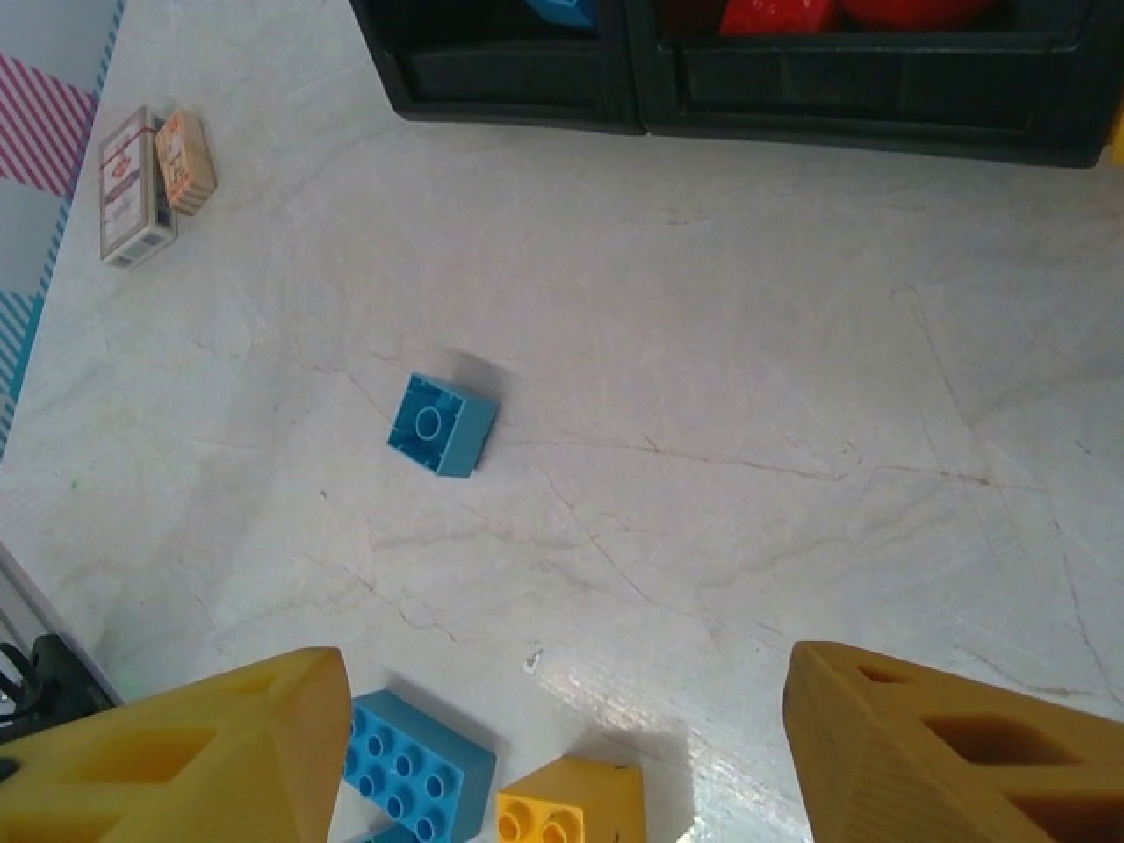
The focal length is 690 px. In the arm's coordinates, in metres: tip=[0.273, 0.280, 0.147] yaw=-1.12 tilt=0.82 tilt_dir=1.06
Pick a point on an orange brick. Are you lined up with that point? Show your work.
Orange brick: pixel (568, 810)
Going straight down, the gripper lands at: (800, 611)
Error right in the picture ≈ -0.061 m
Error up in the picture ≈ -0.056 m
Picture right, in the arm's axes = (cos(yaw), sin(yaw)) = (cos(-1.12), sin(-1.12)) = (0.436, -0.900)
Picture up, in the arm's axes = (-sin(yaw), cos(yaw)) = (0.900, 0.436)
Move = error right × picture right + error up × picture up = -0.061 × (0.436, -0.900) + (-0.056) × (0.900, 0.436) = (-0.077, 0.030) m
Goal = tip + move = (0.273, 0.280) + (-0.077, 0.030) = (0.196, 0.310) m
Length of the move = √((-0.077)² + 0.030²) = 0.083 m
Lined up (within 0.02 m)? 0.083 ≥ 0.02, so no
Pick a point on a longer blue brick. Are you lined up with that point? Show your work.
Longer blue brick: pixel (415, 764)
Going straight down, the gripper lands at: (800, 611)
Error right in the picture ≈ -0.137 m
Error up in the picture ≈ -0.059 m
Picture right, in the arm's axes = (cos(yaw), sin(yaw)) = (cos(-1.12), sin(-1.12)) = (0.436, -0.900)
Picture up, in the arm's axes = (-sin(yaw), cos(yaw)) = (0.900, 0.436)
Move = error right × picture right + error up × picture up = -0.137 × (0.436, -0.900) + (-0.059) × (0.900, 0.436) = (-0.113, 0.098) m
Goal = tip + move = (0.273, 0.280) + (-0.113, 0.098) = (0.160, 0.378) m
Length of the move = √((-0.113)² + 0.098²) = 0.150 m
Lined up (within 0.02 m)? 0.150 ≥ 0.02, so no
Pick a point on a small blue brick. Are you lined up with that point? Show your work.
Small blue brick: pixel (439, 424)
Going straight down, the gripper lands at: (800, 611)
Error right in the picture ≈ -0.124 m
Error up in the picture ≈ 0.067 m
Picture right, in the arm's axes = (cos(yaw), sin(yaw)) = (cos(-1.12), sin(-1.12)) = (0.436, -0.900)
Picture up, in the arm's axes = (-sin(yaw), cos(yaw)) = (0.900, 0.436)
Move = error right × picture right + error up × picture up = -0.124 × (0.436, -0.900) + 0.067 × (0.900, 0.436) = (0.006, 0.141) m
Goal = tip + move = (0.273, 0.280) + (0.006, 0.141) = (0.279, 0.421) m
Length of the move = √(0.006² + 0.141²) = 0.141 m
Lined up (within 0.02 m)? 0.141 ≥ 0.02, so no
